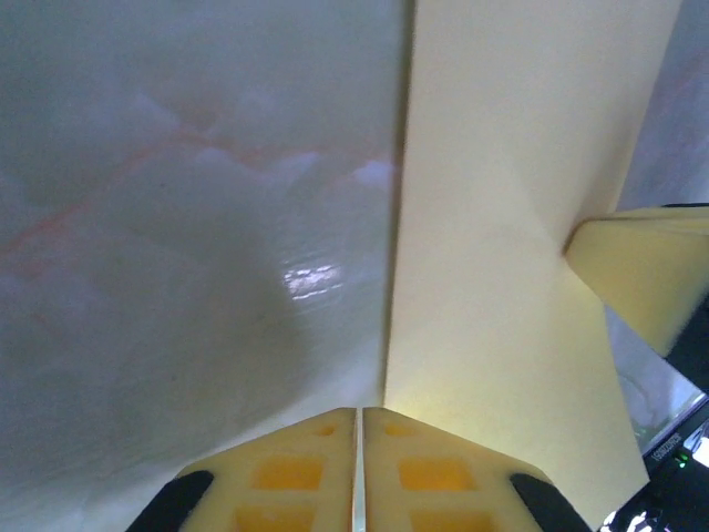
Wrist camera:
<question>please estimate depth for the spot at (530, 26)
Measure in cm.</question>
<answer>About 9.3cm from the camera.</answer>
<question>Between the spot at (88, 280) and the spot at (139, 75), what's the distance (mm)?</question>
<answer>About 30mm apart.</answer>
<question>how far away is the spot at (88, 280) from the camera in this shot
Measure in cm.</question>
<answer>I'd say 6.4cm.</answer>
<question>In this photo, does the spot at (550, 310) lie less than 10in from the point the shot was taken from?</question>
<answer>Yes</answer>
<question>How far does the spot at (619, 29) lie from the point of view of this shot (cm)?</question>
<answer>It's 11.1cm away.</answer>
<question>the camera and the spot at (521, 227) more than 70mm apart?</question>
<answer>Yes</answer>
